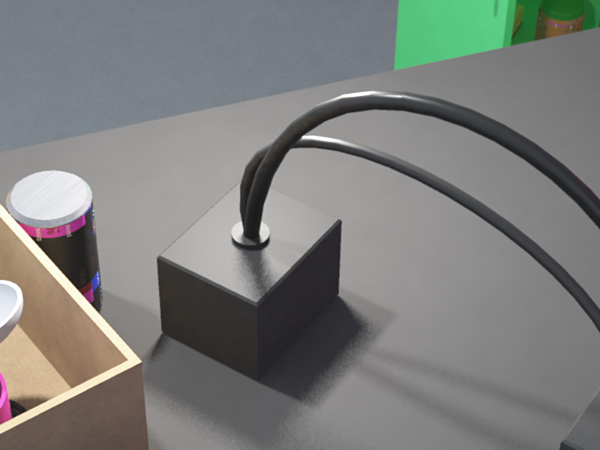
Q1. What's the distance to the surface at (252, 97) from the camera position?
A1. 2.99 meters.

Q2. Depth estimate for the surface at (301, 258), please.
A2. 1.19 meters.

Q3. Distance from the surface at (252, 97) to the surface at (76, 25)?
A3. 0.44 meters.

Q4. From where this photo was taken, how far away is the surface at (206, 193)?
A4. 1.37 meters.

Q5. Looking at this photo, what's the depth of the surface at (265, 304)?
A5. 1.16 meters.

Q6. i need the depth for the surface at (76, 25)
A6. 3.17 meters.

